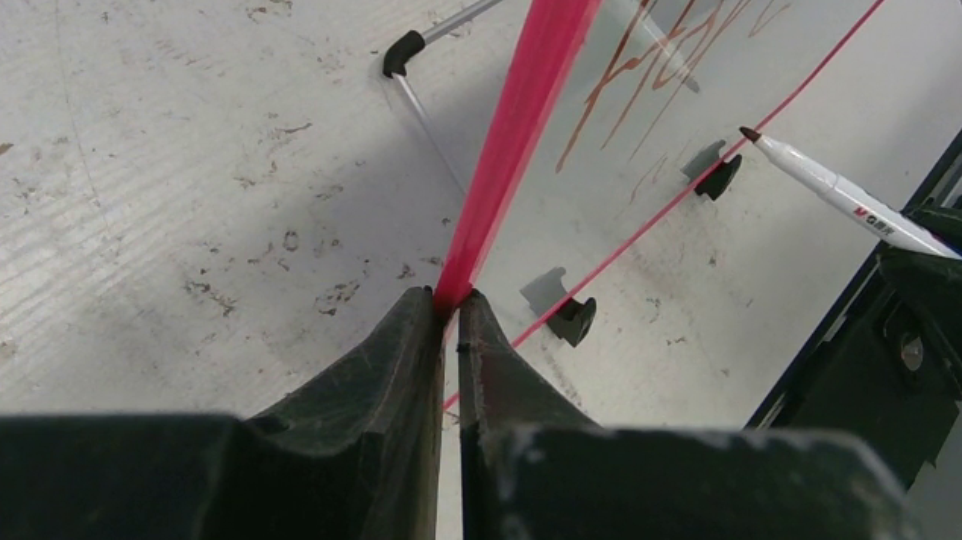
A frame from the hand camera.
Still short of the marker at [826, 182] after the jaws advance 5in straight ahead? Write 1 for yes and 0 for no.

0

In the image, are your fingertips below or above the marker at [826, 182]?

In the image, the fingertips are below the marker at [826, 182].

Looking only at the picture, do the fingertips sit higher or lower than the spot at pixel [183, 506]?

In the picture, the fingertips appear higher than the spot at pixel [183, 506].

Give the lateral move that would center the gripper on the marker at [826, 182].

Should be 121mm right.

